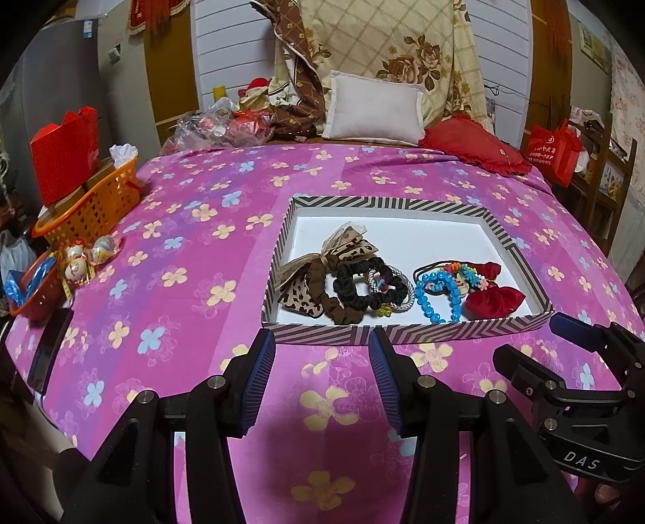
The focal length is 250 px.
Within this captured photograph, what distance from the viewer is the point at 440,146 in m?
0.70

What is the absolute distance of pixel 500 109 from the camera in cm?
82.2

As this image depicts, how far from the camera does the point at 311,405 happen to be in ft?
0.61

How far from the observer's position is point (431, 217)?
370 mm

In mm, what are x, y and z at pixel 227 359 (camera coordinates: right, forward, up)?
(-92, 217, -86)

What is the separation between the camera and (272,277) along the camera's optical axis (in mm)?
249

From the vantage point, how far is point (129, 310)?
25.5 cm

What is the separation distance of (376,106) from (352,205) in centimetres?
72.9

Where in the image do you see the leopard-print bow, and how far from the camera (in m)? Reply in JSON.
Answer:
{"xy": [298, 296], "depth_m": 0.256}

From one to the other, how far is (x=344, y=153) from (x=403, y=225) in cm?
34.8

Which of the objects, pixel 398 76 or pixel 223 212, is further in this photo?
pixel 398 76

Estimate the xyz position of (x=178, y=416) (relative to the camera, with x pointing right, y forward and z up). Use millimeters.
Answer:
(-48, 61, -48)

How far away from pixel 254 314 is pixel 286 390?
0.09 m

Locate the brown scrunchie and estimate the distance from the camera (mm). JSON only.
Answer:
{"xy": [321, 293], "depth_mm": 241}

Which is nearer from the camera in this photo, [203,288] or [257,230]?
[203,288]

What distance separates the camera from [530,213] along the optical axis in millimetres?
426

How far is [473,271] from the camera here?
10.21 inches

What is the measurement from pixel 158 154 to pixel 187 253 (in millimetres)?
1362

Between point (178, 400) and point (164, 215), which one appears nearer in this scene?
point (178, 400)
